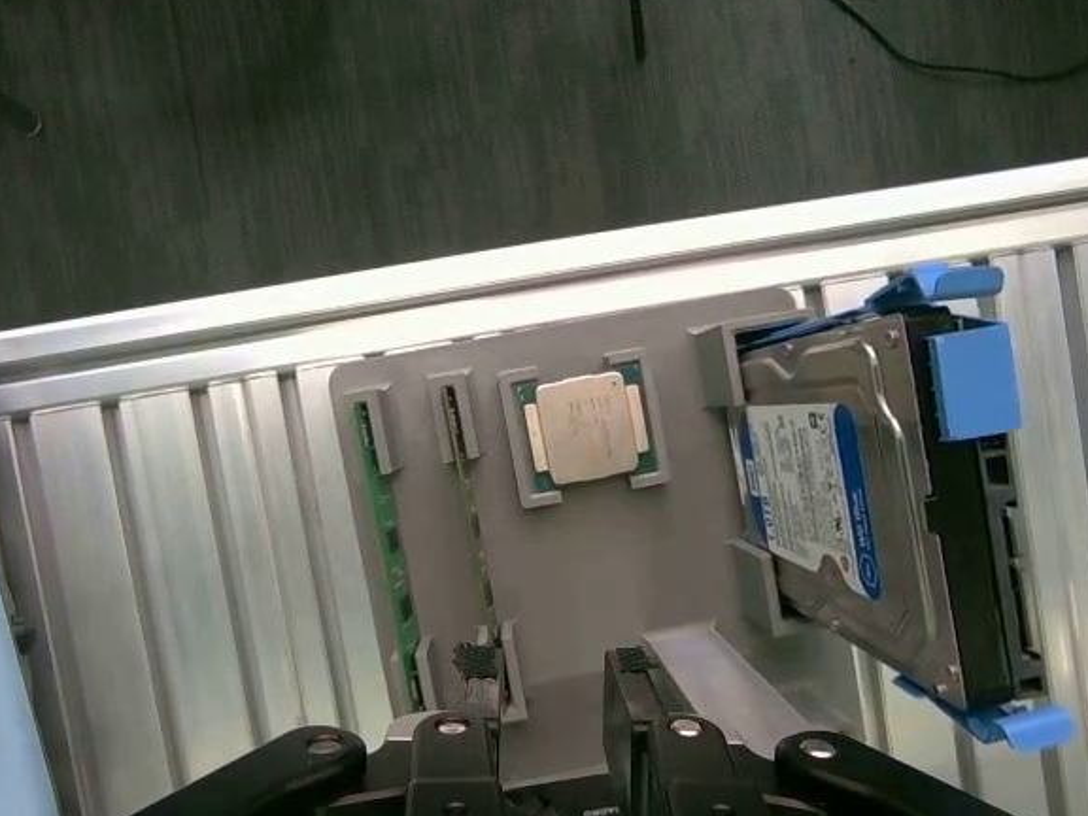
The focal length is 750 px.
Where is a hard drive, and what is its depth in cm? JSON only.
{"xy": [879, 493], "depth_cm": 20.4}
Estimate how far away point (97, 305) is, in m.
1.16
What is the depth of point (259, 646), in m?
0.33
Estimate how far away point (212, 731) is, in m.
0.33
